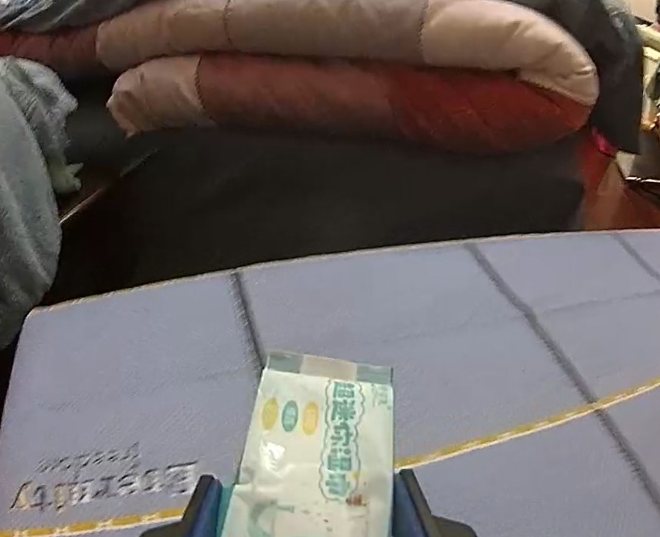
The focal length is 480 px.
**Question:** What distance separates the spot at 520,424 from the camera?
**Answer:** 21.3 cm

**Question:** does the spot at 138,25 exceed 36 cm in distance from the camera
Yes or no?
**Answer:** yes

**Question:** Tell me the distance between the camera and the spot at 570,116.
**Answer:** 40.7 cm

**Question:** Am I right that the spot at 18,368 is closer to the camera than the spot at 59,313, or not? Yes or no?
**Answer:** yes

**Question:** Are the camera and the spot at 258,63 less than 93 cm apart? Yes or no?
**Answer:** yes

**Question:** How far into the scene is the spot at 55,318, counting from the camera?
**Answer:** 26.3 cm

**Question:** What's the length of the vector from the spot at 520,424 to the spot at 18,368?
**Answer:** 27.8 cm

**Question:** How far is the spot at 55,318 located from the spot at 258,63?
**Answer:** 35.9 cm

